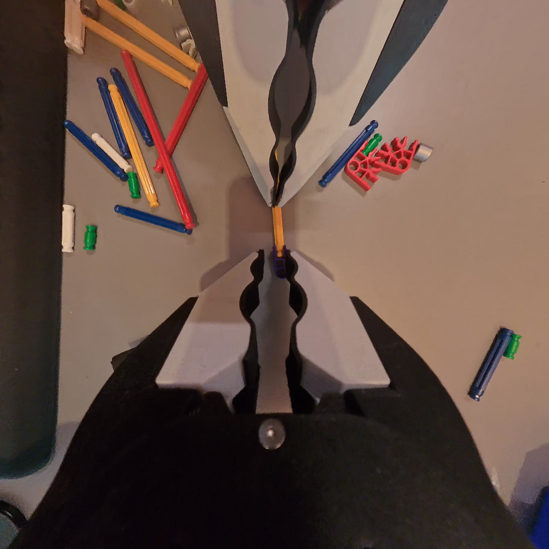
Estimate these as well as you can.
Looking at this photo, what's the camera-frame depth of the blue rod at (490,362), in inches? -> Around 6.4 inches.
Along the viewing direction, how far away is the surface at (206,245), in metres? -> Somewhere near 0.168 metres.
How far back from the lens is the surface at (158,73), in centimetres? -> About 16.3 centimetres.
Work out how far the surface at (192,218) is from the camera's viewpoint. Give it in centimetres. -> Close to 15.4 centimetres.
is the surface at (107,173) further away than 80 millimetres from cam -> yes
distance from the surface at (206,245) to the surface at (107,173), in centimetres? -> About 8.8 centimetres, straight-line.
